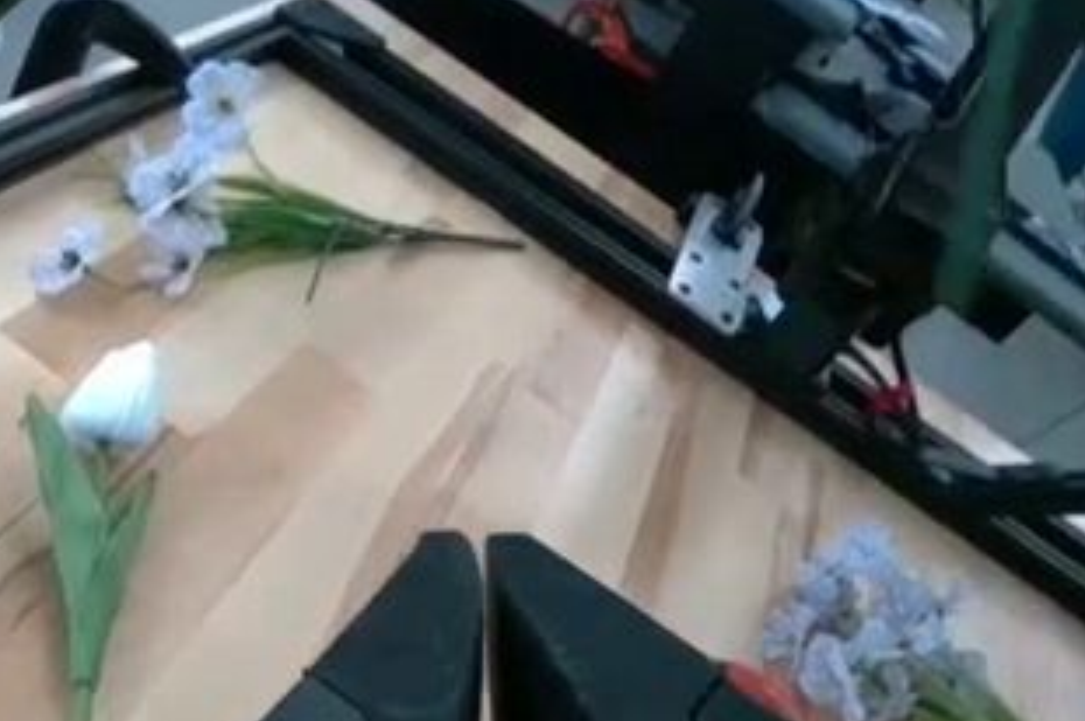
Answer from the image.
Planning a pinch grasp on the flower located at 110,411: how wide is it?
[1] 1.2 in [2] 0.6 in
[1]
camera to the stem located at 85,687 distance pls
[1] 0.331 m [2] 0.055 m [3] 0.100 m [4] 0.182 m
[1]
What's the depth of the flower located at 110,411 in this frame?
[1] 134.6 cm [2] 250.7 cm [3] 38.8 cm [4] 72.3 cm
[3]
